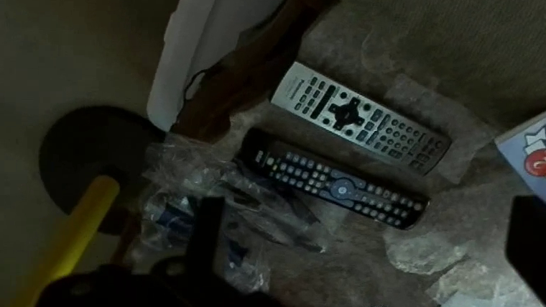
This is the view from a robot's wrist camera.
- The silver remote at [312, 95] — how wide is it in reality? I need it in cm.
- 4.7 cm
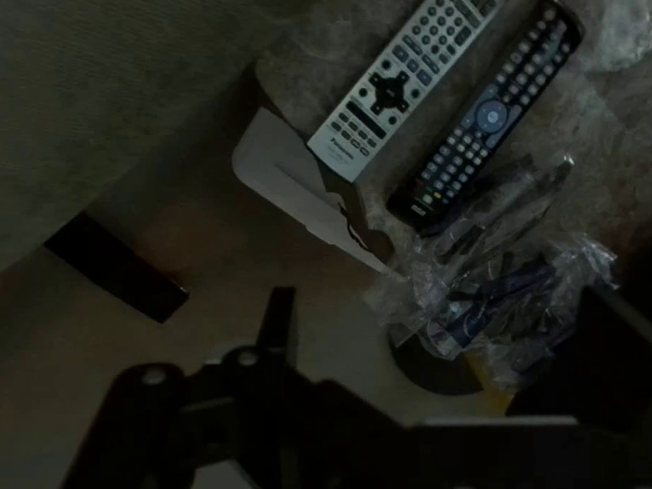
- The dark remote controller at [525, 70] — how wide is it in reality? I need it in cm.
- 4.5 cm
